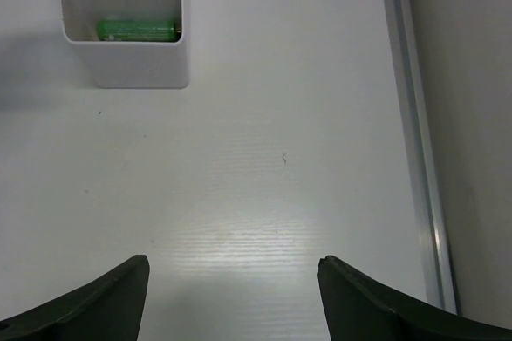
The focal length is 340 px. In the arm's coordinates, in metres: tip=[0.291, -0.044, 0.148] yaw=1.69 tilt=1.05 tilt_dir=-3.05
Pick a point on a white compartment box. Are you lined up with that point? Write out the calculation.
White compartment box: pixel (117, 64)
Going straight down, the gripper lands at: (225, 273)
Offset right in the image ≈ -0.095 m
Offset up in the image ≈ 0.177 m
Image right, in the arm's axes = (cos(yaw), sin(yaw)) = (cos(1.69), sin(1.69)) = (-0.119, 0.993)
Image up, in the arm's axes = (-sin(yaw), cos(yaw)) = (-0.993, -0.119)
Move = offset right * image right + offset up * image up = -0.095 * (-0.119, 0.993) + 0.177 * (-0.993, -0.119) = (-0.164, -0.115) m
New position = tip + move = (0.291, -0.044) + (-0.164, -0.115) = (0.127, -0.159) m
Length of the move = sqrt((-0.164)^2 + (-0.115)^2) = 0.200 m
Lined up (within 0.02 m)? 0.200 >= 0.02, so no
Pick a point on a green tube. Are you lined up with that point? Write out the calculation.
Green tube: pixel (133, 30)
Going straight down, the gripper lands at: (225, 273)
Offset right in the image ≈ -0.083 m
Offset up in the image ≈ 0.210 m
Image right, in the arm's axes = (cos(yaw), sin(yaw)) = (cos(1.69), sin(1.69)) = (-0.119, 0.993)
Image up, in the arm's axes = (-sin(yaw), cos(yaw)) = (-0.993, -0.119)
Move = offset right * image right + offset up * image up = -0.083 * (-0.119, 0.993) + 0.210 * (-0.993, -0.119) = (-0.199, -0.107) m
New position = tip + move = (0.291, -0.044) + (-0.199, -0.107) = (0.092, -0.151) m
Length of the move = sqrt((-0.199)^2 + (-0.107)^2) = 0.226 m
Lined up (within 0.02 m)? 0.226 >= 0.02, so no
